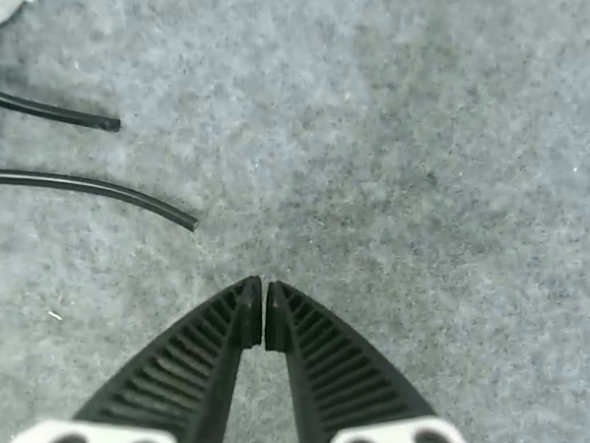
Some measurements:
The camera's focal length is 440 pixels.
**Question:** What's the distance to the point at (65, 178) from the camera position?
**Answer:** 14.2 cm

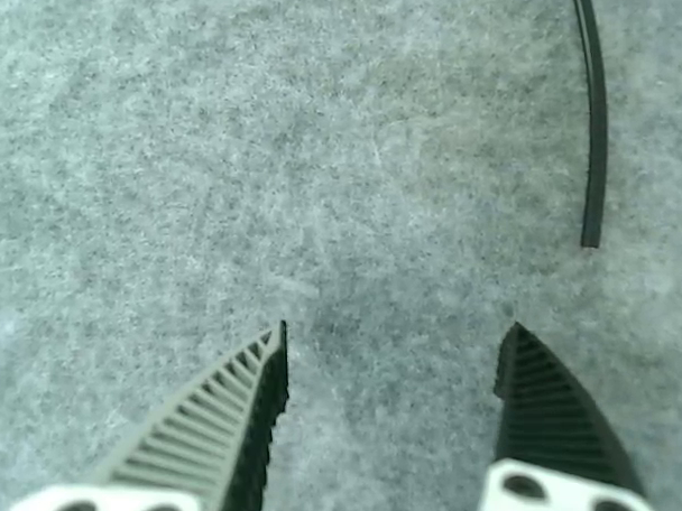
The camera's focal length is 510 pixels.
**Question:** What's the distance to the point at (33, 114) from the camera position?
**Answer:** 16.7 cm

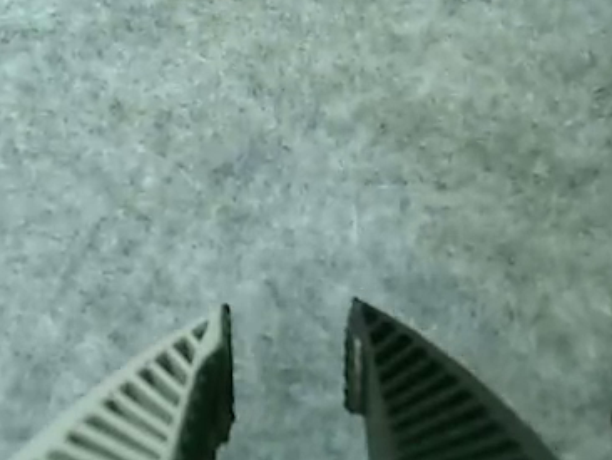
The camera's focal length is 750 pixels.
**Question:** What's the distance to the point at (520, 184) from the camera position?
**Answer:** 17.1 cm

